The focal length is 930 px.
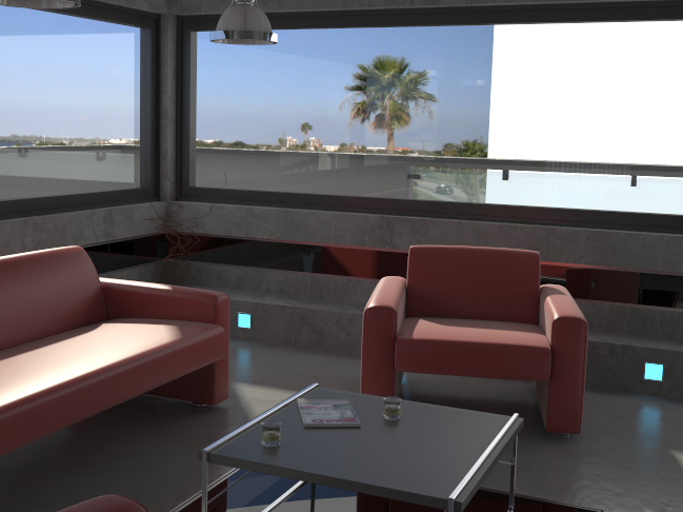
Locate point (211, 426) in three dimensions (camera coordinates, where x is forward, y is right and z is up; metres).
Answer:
(5.01, -0.70, -0.91)

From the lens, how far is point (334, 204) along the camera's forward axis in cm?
715

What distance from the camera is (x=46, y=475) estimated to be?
423cm

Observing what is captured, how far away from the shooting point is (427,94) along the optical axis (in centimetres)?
682

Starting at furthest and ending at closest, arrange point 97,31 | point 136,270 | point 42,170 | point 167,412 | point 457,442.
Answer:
point 136,270 → point 97,31 → point 42,170 → point 167,412 → point 457,442

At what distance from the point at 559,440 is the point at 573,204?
207 cm

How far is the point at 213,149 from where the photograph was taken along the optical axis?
24.8 feet

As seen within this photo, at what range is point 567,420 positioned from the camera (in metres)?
4.98

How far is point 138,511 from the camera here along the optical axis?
7.66 ft

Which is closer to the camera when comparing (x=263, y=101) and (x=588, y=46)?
(x=588, y=46)

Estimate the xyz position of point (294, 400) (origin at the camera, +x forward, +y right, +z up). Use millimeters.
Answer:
(4091, -208, -633)

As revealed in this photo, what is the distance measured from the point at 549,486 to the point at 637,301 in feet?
7.46

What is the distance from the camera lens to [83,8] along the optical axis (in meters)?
6.51

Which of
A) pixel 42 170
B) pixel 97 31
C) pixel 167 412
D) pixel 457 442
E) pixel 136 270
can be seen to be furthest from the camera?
pixel 136 270

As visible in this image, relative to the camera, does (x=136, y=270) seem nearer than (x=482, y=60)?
No

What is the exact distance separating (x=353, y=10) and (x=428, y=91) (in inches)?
32.5

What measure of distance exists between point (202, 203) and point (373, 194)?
1.40 m

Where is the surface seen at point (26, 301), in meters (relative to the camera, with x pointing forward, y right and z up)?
(4.81, -1.65, -0.24)

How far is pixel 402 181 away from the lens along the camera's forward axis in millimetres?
6971

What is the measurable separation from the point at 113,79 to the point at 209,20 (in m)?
0.95

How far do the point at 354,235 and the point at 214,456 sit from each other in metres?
3.71

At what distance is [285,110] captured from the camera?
7261 mm

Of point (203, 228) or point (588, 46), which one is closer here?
point (588, 46)
